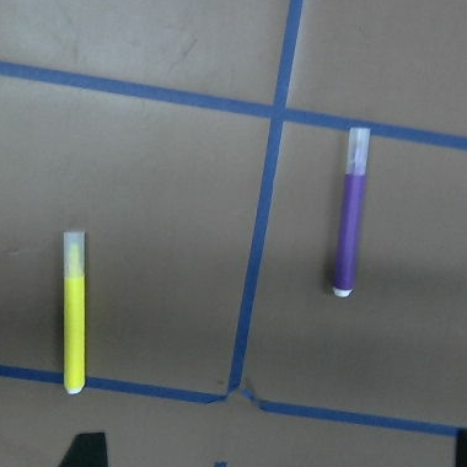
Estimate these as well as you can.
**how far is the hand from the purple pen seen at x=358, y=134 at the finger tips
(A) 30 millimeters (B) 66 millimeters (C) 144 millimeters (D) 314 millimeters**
(D)

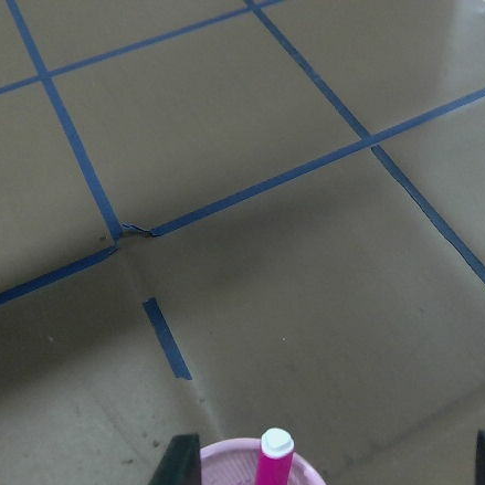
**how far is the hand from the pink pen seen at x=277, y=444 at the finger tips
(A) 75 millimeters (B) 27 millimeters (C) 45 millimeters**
(A)

